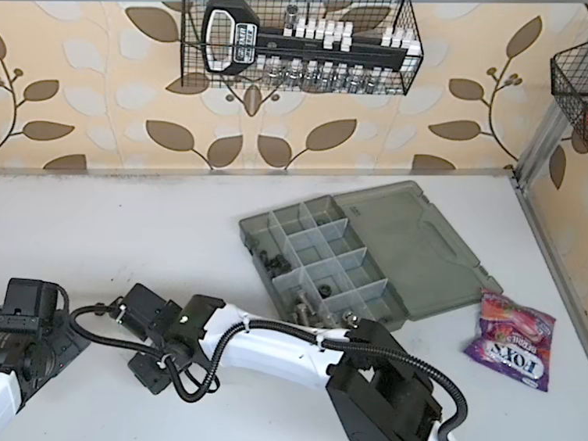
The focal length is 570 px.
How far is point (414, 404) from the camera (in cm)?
59.0
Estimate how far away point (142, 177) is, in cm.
122.9
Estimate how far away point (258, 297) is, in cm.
104.8
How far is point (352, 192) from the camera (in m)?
1.158
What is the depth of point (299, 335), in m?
0.610
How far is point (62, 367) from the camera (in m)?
0.762
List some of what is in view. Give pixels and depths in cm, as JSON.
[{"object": "grey compartment organizer box", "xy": [388, 248], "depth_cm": 109.8}]
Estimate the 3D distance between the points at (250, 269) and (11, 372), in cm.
58.1
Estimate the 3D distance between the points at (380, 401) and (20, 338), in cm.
37.1
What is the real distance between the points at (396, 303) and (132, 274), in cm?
47.3
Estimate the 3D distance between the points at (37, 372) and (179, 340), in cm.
16.5
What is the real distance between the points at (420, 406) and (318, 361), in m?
0.120
